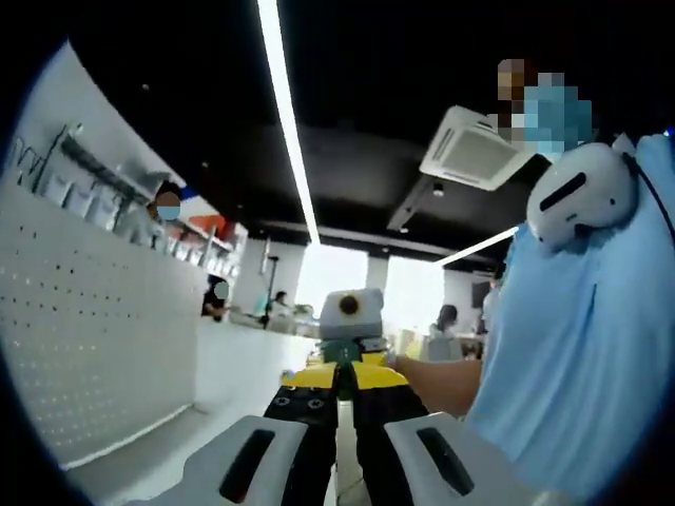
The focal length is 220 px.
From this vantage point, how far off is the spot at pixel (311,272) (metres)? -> 5.57 metres
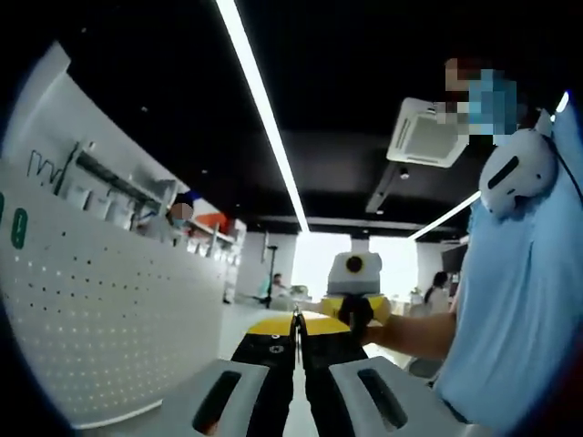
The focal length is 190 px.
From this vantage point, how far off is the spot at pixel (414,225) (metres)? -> 4.53 metres
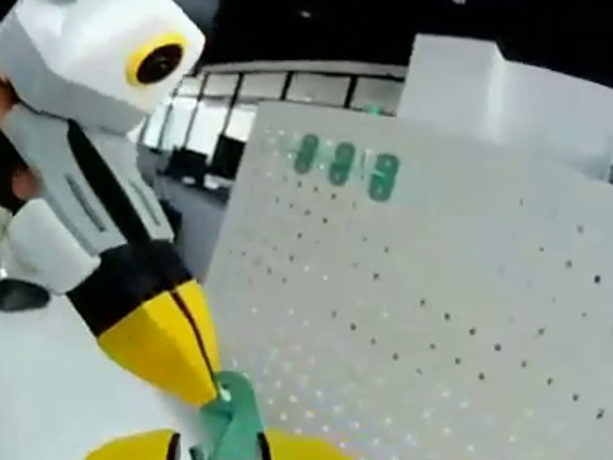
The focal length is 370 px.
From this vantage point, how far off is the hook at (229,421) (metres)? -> 0.13 metres
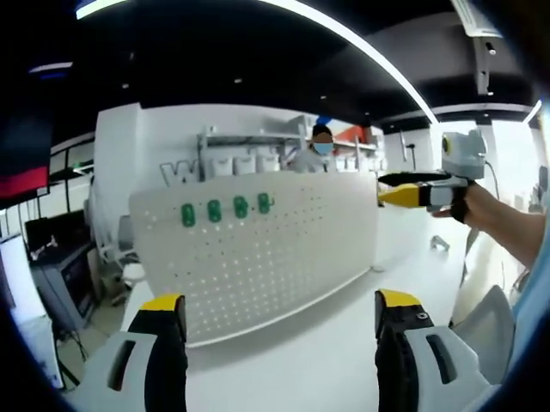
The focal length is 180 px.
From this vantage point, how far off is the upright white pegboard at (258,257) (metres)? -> 0.38 metres
